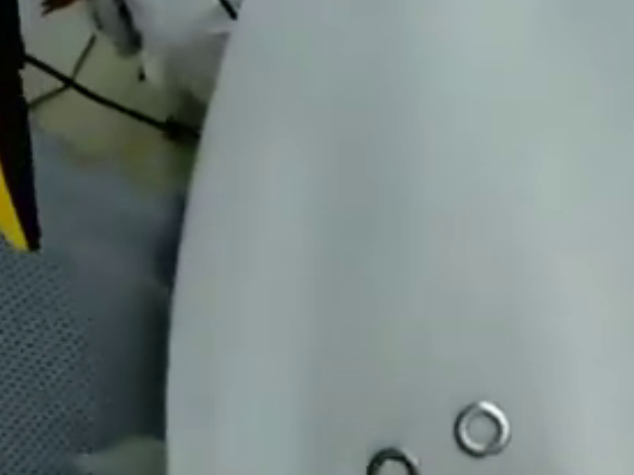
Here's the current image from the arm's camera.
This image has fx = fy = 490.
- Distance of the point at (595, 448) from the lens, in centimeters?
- Its depth is about 13.4 cm.
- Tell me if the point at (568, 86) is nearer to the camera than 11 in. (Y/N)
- Y
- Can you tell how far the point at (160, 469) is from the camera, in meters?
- Close to 0.201 m.
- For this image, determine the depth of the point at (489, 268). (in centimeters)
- Roughly 17.7 cm.
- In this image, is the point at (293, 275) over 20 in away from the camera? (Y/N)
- N
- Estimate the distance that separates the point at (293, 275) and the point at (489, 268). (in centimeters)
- Roughly 8.1 cm in a straight line.
